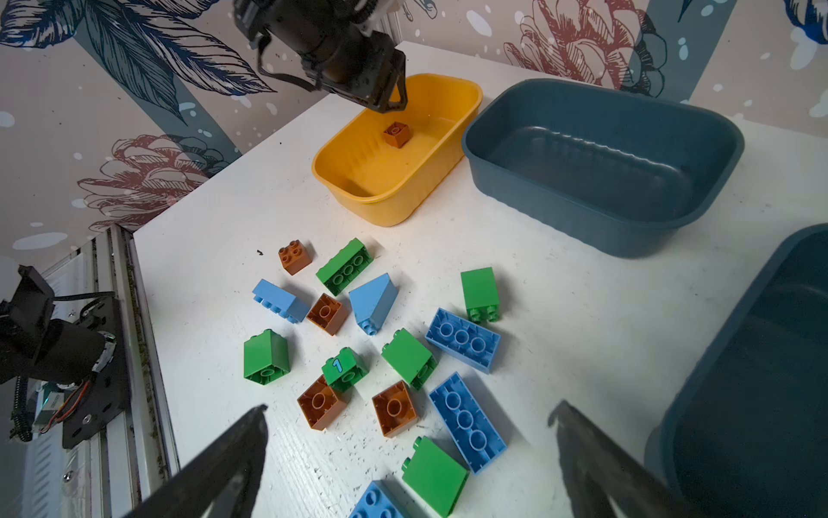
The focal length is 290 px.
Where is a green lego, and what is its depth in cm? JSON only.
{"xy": [435, 475], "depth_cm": 21.1}
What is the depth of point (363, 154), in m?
0.469
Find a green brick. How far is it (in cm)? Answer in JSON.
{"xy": [265, 348], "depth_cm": 30.5}
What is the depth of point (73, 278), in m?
0.509
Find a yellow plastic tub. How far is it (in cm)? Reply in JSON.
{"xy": [381, 180], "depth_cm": 44.8}
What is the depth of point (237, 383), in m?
0.328
